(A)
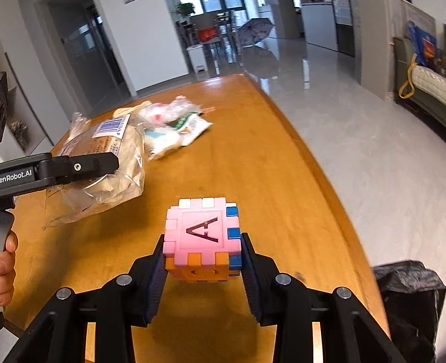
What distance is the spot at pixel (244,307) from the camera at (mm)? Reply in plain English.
I'd say 151 mm.

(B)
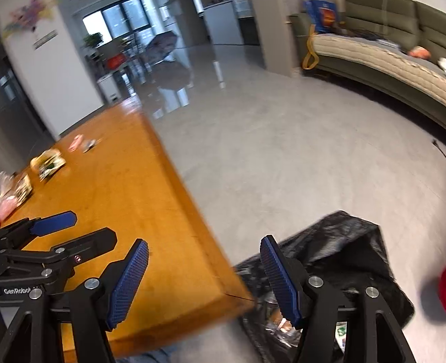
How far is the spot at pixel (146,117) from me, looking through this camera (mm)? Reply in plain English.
486 mm.

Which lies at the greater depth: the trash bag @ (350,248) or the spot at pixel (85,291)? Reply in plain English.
Probably the trash bag @ (350,248).

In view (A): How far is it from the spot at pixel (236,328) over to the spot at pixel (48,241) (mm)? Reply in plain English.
Best guess: 307 mm.

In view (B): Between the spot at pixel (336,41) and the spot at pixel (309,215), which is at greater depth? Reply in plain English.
It would be the spot at pixel (336,41).

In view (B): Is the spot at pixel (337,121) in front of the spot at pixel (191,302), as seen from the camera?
No

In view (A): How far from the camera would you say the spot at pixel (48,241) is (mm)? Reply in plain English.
Roughly 238 mm from the viewpoint.

